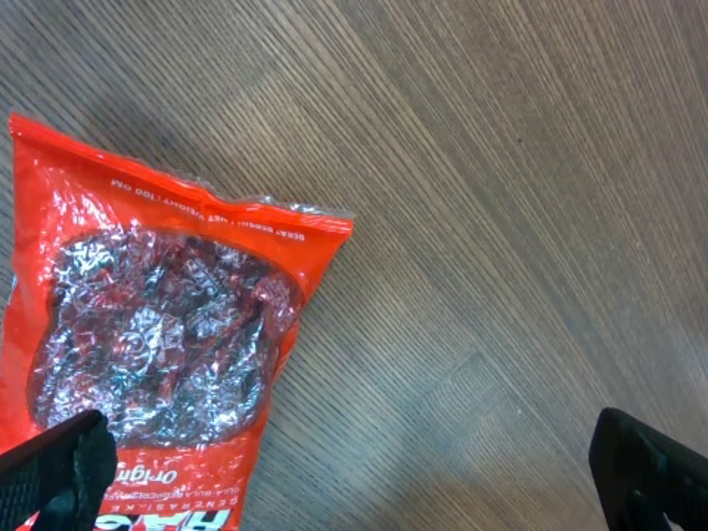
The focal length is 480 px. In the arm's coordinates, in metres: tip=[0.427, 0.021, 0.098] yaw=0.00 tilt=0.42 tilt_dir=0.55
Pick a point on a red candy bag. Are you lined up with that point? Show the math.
Red candy bag: pixel (167, 273)
Spot straight below the gripper: (268, 308)
Gap right in the picture ≈ -0.032 m
Gap up in the picture ≈ 0.016 m
Picture right, in the arm's axes = (cos(yaw), sin(yaw)) = (cos(0.00), sin(0.00)) = (1.000, 0.000)
Picture up, in the arm's axes = (-sin(yaw), cos(yaw)) = (0.000, 1.000)
Move = gap right * picture right + gap up * picture up = -0.032 * (1.000, 0.000) + 0.016 * (0.000, 1.000) = (-0.032, 0.016) m
Target = tip + move = (0.427, 0.021) + (-0.032, 0.016) = (0.395, 0.037) m
Distance to move = sqrt((-0.032)^2 + 0.016^2) = 0.036 m
Lined up (within 0.02 m)? 0.036 >= 0.02, so no
